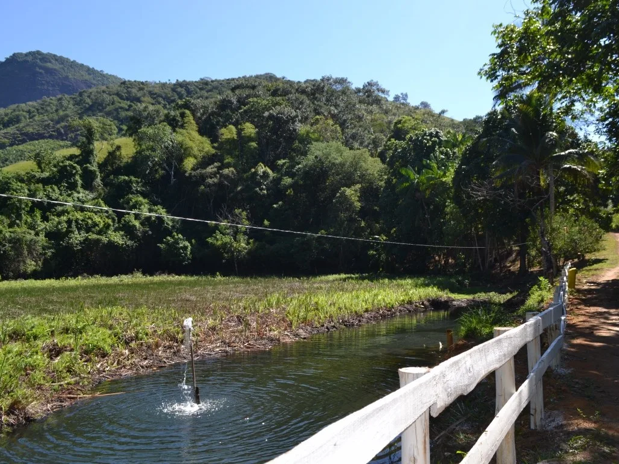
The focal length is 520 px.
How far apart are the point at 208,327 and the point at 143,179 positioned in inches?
1634

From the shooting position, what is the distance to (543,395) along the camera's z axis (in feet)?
20.4

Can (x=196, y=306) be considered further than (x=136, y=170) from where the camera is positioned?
No

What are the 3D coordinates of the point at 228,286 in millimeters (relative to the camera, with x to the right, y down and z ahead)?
(-4650, 3122, 30417)

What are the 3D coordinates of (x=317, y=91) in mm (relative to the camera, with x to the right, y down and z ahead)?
(1050, -17804, 66433)

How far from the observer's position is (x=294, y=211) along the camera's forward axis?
159 feet

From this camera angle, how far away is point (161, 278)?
39.9 meters

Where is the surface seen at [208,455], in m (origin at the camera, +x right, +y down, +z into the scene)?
(-1.37, 3.04, 7.19)

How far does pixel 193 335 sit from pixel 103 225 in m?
34.9

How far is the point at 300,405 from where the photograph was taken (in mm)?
9445

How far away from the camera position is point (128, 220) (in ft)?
157

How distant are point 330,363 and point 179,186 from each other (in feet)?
147

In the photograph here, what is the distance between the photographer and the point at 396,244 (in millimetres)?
41174

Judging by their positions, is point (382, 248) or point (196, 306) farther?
point (382, 248)

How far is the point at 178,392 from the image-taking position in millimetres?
10448

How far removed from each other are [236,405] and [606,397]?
6077mm

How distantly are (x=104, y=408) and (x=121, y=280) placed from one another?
100 ft

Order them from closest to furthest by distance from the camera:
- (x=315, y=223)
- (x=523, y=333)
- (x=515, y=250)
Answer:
(x=523, y=333), (x=515, y=250), (x=315, y=223)

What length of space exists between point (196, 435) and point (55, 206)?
4347cm

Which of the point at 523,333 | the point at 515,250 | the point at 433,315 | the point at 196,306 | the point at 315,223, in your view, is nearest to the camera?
the point at 523,333

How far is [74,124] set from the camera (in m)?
53.4

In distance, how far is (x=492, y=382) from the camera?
314 inches
